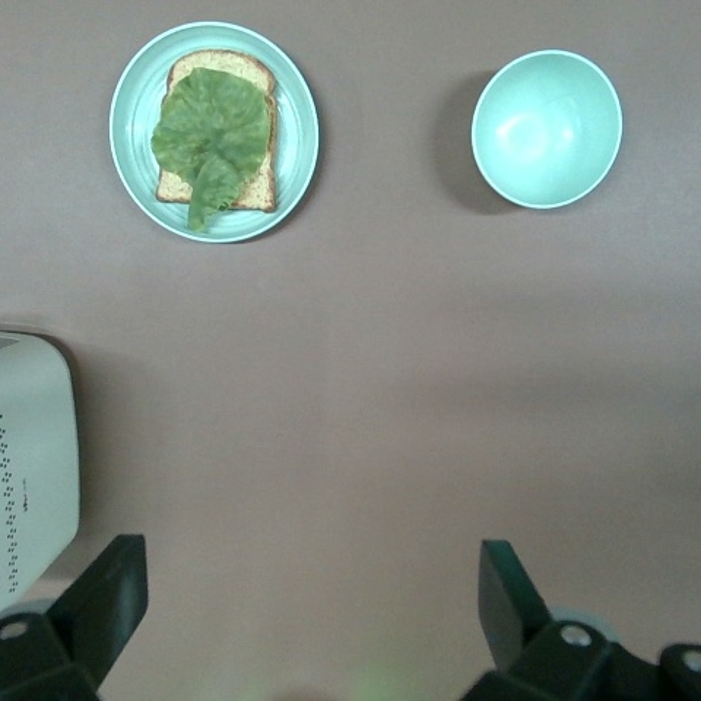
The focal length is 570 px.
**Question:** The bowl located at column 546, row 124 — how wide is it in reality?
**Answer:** The bowl located at column 546, row 124: about 13.2 cm.

